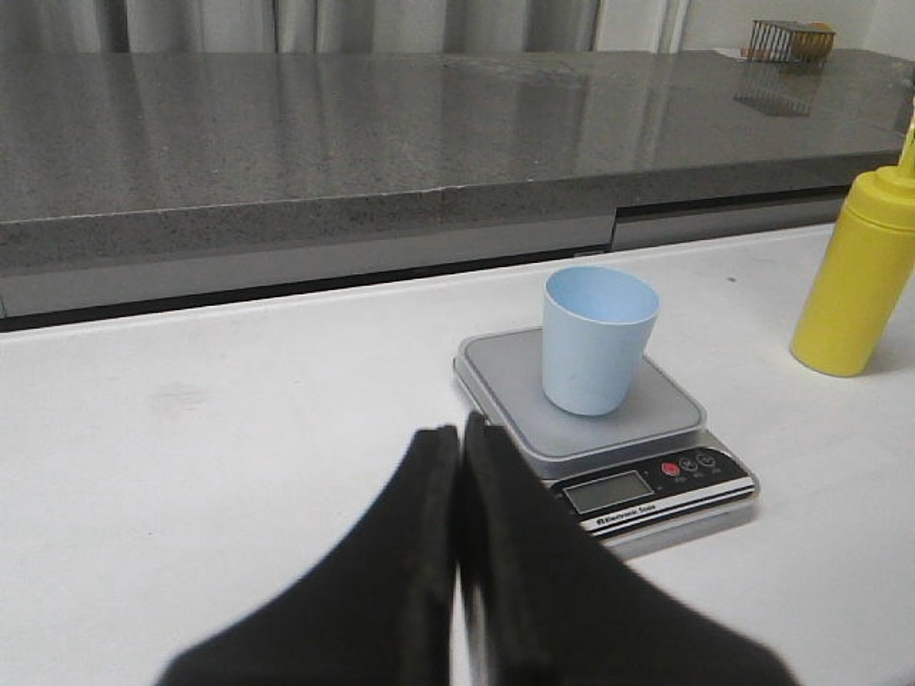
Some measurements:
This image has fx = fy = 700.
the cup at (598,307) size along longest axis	10.2 cm
